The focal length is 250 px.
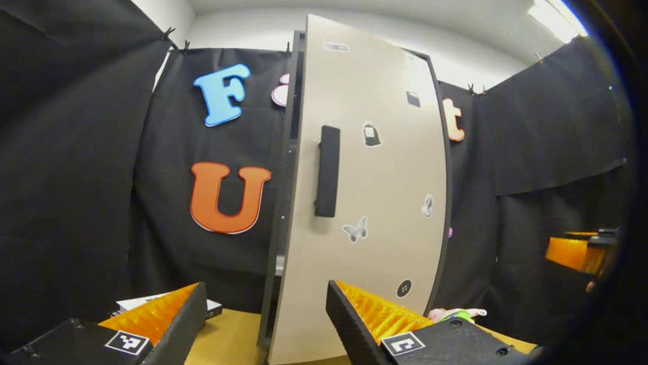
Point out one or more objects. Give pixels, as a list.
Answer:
- nearly closed cabinet door (368, 206)

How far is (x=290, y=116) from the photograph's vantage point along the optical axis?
46.9 centimetres

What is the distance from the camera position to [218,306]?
0.562 meters

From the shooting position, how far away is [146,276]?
725 millimetres

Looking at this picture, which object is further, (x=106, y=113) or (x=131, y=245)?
(x=131, y=245)

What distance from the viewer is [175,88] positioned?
2.882 ft

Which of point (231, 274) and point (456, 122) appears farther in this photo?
point (456, 122)

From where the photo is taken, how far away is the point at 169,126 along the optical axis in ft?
2.743

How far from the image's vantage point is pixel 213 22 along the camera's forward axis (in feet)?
4.603

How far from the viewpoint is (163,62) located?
2.844 ft

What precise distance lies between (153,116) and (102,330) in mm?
1059

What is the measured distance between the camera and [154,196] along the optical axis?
0.767m

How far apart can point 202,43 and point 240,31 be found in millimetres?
304

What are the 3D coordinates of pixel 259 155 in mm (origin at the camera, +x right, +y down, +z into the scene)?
(-245, -116, 898)

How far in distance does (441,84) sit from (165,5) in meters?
1.904

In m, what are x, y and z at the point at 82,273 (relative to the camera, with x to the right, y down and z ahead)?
(-0.796, 0.380, 0.462)

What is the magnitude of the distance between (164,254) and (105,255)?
24.5 centimetres

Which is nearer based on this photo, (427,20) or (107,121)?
(107,121)
